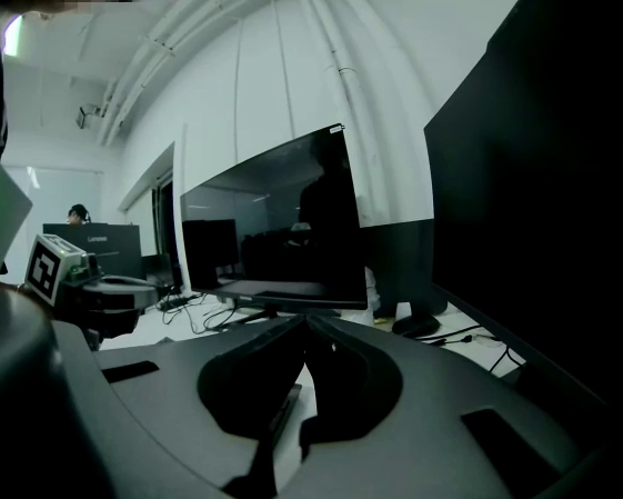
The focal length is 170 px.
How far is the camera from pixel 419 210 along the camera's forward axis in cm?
45.1

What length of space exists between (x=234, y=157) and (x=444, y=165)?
80.0 cm

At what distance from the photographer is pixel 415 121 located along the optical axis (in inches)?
14.45

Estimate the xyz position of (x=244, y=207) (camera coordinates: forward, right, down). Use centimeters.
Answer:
(39.3, -16.8, -10.5)

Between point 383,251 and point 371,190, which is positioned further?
point 371,190

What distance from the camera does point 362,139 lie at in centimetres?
41.8

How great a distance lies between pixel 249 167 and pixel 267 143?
0.34 metres

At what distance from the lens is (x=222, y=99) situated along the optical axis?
66.1 cm

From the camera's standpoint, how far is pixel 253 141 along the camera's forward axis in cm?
62.8

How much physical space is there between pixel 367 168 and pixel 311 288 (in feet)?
1.16

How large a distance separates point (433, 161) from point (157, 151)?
1.81 meters

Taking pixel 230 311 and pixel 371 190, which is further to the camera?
pixel 230 311

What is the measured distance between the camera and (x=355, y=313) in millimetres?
339

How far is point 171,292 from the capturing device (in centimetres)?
74.7

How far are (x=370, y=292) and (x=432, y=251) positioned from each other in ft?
0.57

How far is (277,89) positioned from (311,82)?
169 millimetres

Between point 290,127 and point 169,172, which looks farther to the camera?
point 169,172

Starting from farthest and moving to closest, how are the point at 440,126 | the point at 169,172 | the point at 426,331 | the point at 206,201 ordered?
1. the point at 169,172
2. the point at 206,201
3. the point at 426,331
4. the point at 440,126

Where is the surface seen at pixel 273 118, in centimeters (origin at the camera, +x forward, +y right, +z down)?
(57.9, -15.9, -55.6)

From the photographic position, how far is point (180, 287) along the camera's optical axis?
77.7 cm

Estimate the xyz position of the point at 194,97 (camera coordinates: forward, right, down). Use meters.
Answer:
(0.745, -0.823, -1.058)

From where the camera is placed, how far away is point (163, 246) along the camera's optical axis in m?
1.38

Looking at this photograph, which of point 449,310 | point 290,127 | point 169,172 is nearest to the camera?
point 449,310
